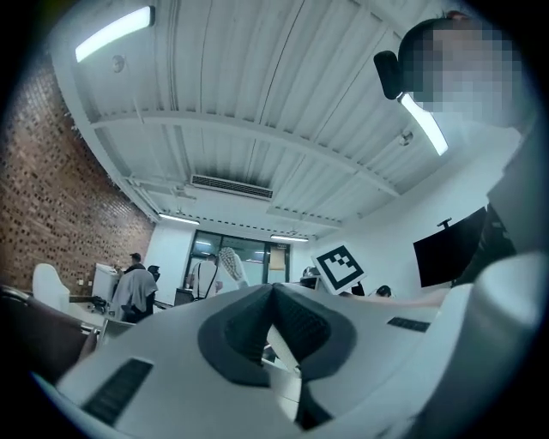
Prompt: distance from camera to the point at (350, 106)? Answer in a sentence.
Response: The point at (350, 106) lies at roughly 5.5 feet from the camera.

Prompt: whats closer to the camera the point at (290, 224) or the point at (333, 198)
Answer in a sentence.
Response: Of the point at (290, 224) and the point at (333, 198), the lower depth value goes to the point at (333, 198).

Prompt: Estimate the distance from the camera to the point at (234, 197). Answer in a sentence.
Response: Relative to the camera, the point at (234, 197) sits at a depth of 11.1 feet.

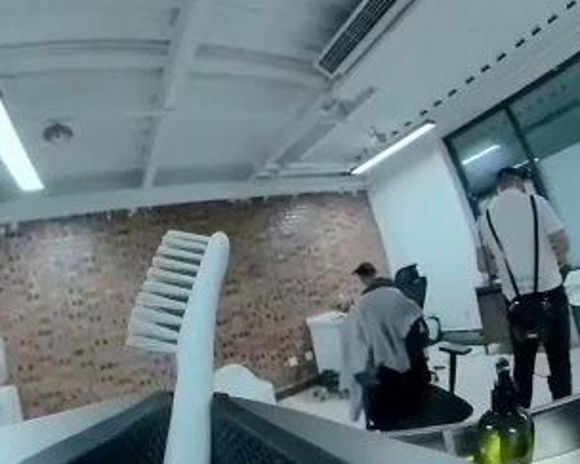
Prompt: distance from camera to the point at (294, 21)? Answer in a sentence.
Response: The point at (294, 21) lies at roughly 9.3 feet from the camera.

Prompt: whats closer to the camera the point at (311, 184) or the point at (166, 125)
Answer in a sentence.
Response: Of the point at (311, 184) and the point at (166, 125), the lower depth value goes to the point at (166, 125).

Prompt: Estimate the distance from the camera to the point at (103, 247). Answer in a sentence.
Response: Relative to the camera, the point at (103, 247) sits at a depth of 12.1 feet.

